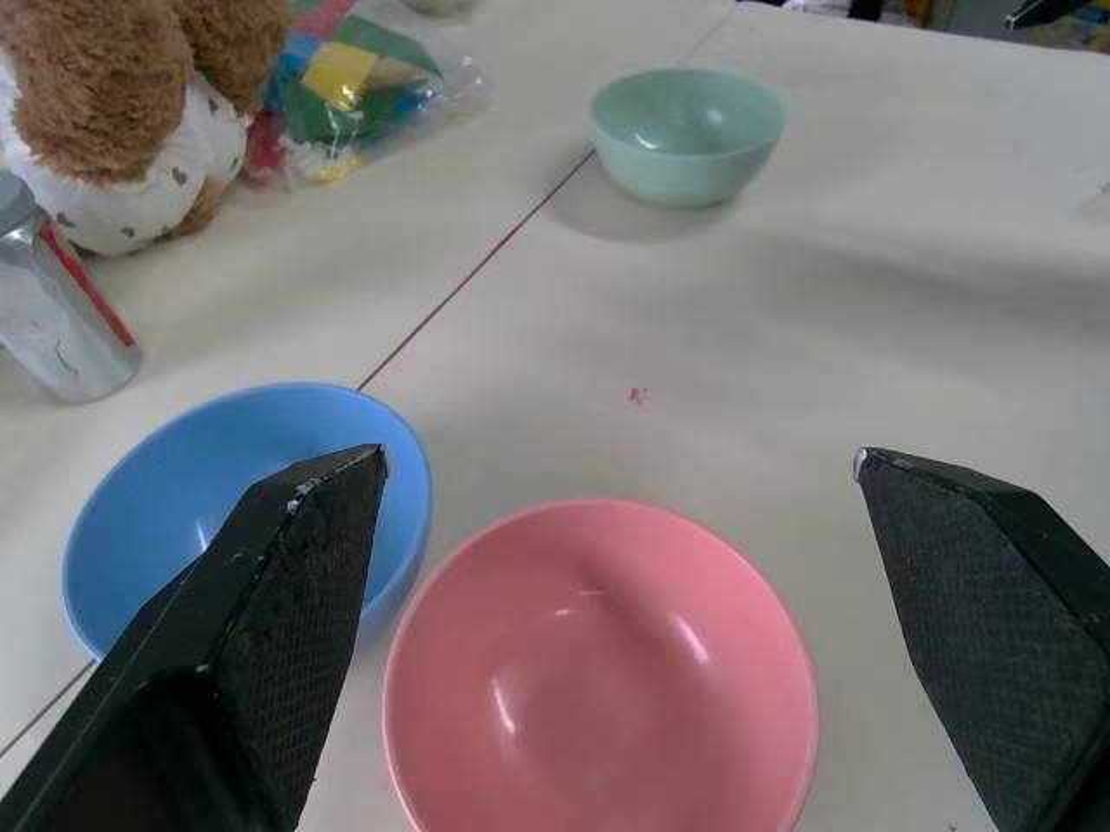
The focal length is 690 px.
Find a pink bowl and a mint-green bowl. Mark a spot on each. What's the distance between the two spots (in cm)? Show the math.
Pink bowl: pixel (599, 671), depth: about 24.3 cm
Mint-green bowl: pixel (684, 137), depth: about 47.0 cm
Difference in the image plane: about 29.4 cm
Depth difference = 47.0 - 24.3 = 22.7 cm
Distance = sqrt(difference in the image plane^2 + depth difference^2) = sqrt(29.4^2 + 22.7^2) = 37.1 cm
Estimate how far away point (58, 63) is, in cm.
30.7
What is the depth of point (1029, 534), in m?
0.070
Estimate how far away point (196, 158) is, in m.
0.397
